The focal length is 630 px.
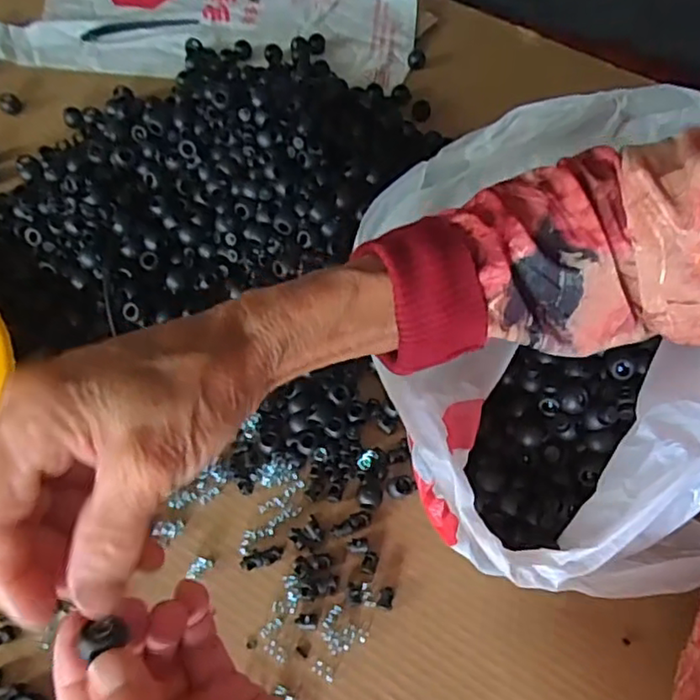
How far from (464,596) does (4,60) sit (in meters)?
0.569

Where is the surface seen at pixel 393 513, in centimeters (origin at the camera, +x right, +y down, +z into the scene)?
(2.6, 9.9, 36.8)

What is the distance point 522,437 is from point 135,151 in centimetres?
33.0

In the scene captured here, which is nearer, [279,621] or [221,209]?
[279,621]

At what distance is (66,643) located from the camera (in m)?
0.207

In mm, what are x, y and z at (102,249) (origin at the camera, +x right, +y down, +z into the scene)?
(-165, -65, 434)

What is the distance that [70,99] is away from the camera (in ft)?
1.842

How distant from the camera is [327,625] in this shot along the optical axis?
0.331m

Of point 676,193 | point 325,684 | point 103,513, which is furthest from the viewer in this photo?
point 325,684

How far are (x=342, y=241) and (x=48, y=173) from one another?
220 mm

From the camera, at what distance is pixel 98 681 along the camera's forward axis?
199 mm

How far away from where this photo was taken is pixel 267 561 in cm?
35.0

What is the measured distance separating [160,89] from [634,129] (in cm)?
38.3

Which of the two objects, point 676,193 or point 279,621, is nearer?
point 676,193

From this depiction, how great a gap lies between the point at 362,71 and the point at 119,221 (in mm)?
264

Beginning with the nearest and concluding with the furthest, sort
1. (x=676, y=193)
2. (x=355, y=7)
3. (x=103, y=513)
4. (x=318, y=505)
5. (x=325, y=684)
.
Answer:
(x=103, y=513) < (x=676, y=193) < (x=325, y=684) < (x=318, y=505) < (x=355, y=7)

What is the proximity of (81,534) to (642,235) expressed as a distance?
0.260m

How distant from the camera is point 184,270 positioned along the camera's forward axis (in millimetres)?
442

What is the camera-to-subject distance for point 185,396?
20.4 cm

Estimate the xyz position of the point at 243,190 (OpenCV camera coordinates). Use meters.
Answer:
(-0.073, -0.108, 0.449)

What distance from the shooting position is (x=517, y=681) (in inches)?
12.50

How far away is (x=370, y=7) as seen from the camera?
2.052ft

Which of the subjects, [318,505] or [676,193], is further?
[318,505]
